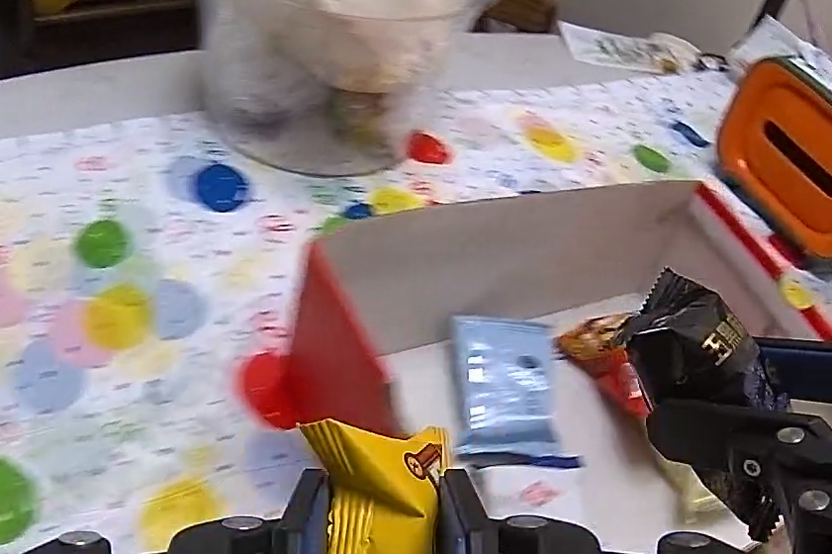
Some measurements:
Find a blue packet and give the pixel. It may not be in the frame, in which case answer "can't see it".
<506, 385>
camera to the red-and-white box at <352, 335> distance pls
Use a full sentence. It may not be in the frame, in which case answer "can't see it".
From where the picture was taken, the red-and-white box at <352, 335> is about 12.6 inches away.
Locate a red wrapper and estimate the distance from the camera (inches). It may not be in the frame, in which case answer "can't see it".
<600, 350>, 17.8 inches
